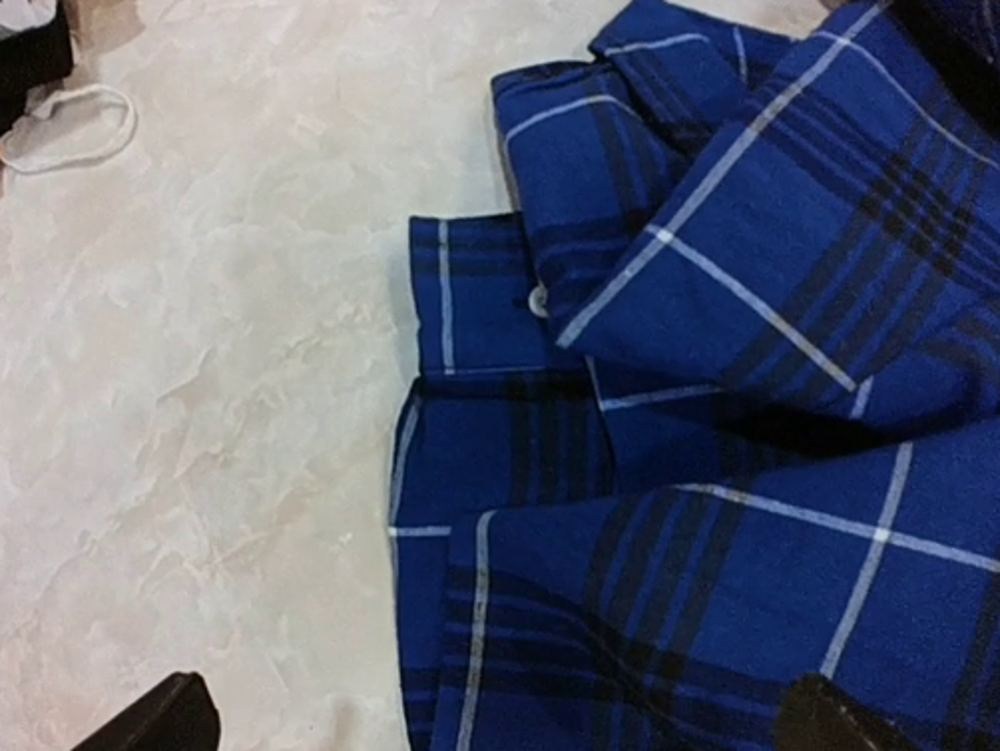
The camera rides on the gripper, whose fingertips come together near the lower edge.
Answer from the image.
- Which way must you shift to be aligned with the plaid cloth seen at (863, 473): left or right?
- For the plaid cloth seen at (863, 473), it's right.
